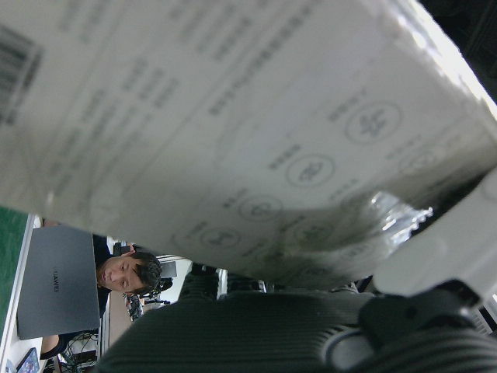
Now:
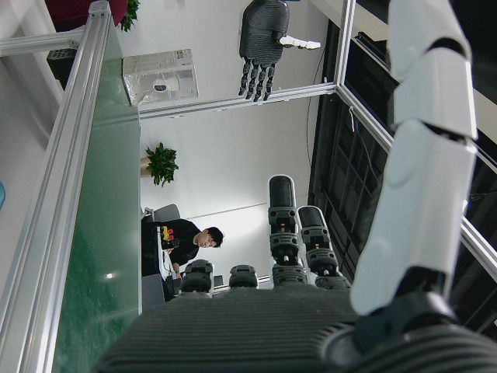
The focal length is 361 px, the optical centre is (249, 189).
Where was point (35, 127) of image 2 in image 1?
out of view
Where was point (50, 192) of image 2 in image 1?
out of view
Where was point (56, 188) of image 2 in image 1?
out of view
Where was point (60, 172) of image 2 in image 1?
out of view
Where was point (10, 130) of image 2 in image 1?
out of view
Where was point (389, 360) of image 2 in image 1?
on the gripper
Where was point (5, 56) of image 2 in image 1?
out of view
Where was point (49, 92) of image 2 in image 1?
out of view
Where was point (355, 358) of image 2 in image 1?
on the gripper
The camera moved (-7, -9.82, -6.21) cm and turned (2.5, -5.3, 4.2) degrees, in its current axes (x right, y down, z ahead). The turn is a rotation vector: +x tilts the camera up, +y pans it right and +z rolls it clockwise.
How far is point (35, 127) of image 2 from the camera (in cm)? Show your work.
In image 1: out of view, so can't triangulate
Depth by eye ≈ 94.0 cm
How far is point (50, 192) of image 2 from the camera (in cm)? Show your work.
In image 1: out of view, so can't triangulate
Depth by eye ≈ 37.4 cm
